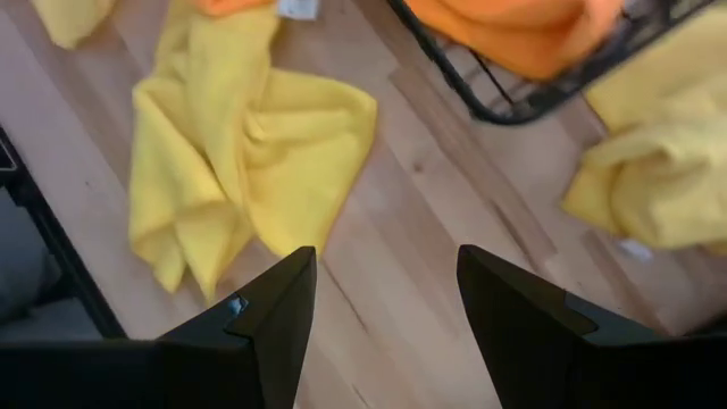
> what's the forward distance to the yellow towel @ 237,148 from the fingertips along the tool axis
Use m. Use a full sentence.
The remaining forward travel before the fingers are even with the yellow towel @ 237,148 is 0.166 m.
> How far must I translate sideways so my jaws align with the yellow towel @ 237,148, in m? Use a full sentence.
The side-to-side move that centers the gripper on the yellow towel @ 237,148 is 0.099 m left.
